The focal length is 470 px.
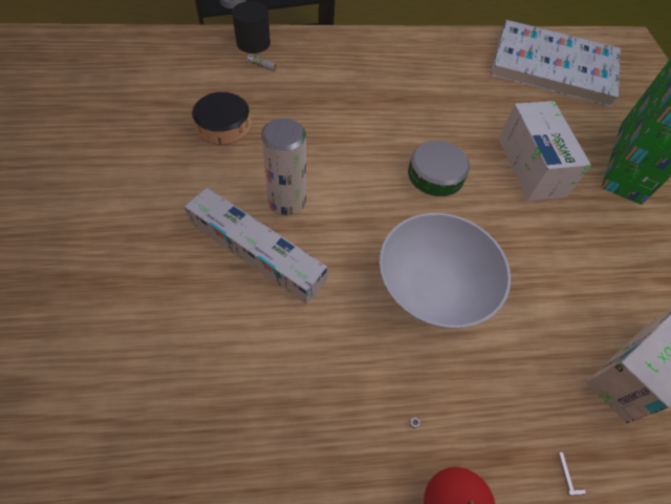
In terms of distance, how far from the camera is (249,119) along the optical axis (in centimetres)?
71.1

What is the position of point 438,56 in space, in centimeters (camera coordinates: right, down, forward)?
(18.8, -35.6, 85.5)

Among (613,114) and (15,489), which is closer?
(15,489)

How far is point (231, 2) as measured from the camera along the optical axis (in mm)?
1809

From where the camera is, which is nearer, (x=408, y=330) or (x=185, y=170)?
(x=408, y=330)

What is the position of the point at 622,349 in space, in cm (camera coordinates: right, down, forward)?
(34.4, 11.6, 56.3)

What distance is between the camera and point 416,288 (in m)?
0.596

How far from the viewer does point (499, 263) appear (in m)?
0.574

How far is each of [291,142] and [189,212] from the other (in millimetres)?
171

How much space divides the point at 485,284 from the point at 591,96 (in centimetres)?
45.4

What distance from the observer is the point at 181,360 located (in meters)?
0.535

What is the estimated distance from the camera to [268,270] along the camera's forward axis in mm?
576

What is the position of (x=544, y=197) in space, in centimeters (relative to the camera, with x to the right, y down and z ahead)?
(30.6, -7.9, 68.5)

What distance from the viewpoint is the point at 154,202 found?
2.131ft

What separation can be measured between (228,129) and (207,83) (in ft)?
0.498

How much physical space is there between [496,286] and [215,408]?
35.5cm

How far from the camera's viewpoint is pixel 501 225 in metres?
0.661

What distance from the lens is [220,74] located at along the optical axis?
0.797 m

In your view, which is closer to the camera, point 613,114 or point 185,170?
point 185,170

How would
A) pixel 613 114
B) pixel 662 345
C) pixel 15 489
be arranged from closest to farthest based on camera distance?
pixel 15 489, pixel 662 345, pixel 613 114

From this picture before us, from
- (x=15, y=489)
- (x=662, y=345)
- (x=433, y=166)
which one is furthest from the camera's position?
(x=433, y=166)

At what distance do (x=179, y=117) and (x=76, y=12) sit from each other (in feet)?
6.255

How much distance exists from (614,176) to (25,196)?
83.2 cm
